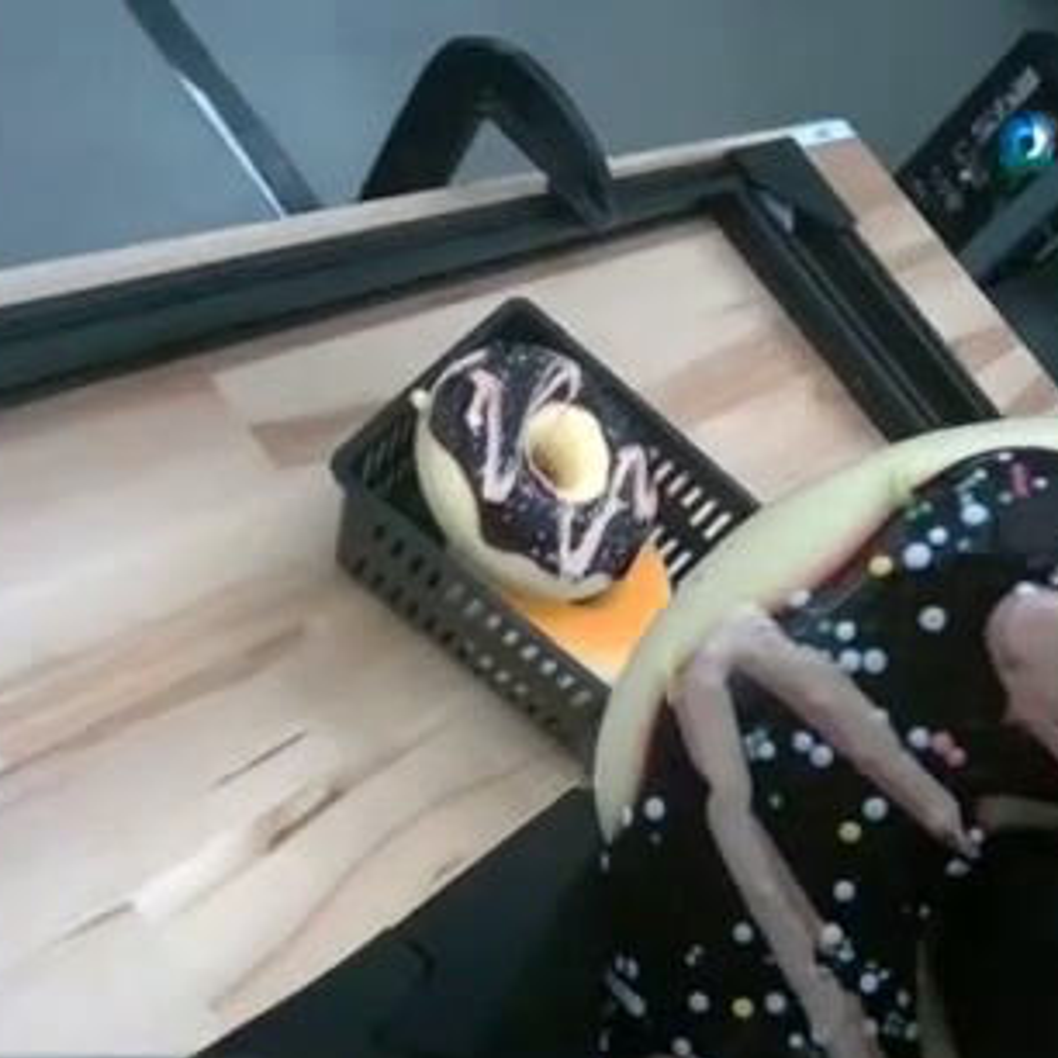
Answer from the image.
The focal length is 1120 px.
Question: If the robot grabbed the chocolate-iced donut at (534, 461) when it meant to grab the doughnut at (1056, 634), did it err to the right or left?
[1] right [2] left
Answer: [2]

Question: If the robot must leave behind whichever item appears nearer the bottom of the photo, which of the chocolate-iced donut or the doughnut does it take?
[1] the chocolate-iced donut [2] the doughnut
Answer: [1]

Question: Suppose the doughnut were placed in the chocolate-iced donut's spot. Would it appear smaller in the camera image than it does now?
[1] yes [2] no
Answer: [1]

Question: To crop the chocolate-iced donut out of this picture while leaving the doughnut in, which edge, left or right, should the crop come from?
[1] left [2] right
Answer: [1]

